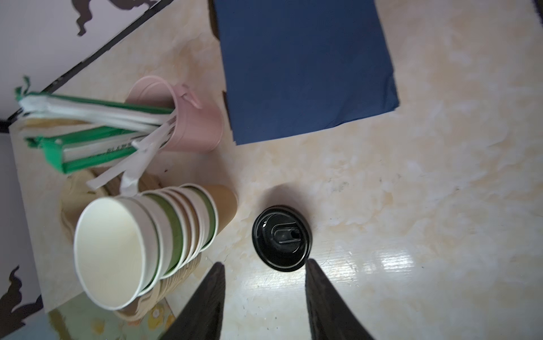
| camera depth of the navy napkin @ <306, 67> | 241 mm |
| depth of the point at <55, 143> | 180 mm |
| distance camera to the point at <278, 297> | 320 mm |
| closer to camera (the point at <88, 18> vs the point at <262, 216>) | the point at <262, 216> |
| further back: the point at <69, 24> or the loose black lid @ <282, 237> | the point at <69, 24> |
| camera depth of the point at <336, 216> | 289 mm |
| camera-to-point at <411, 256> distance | 260 mm |
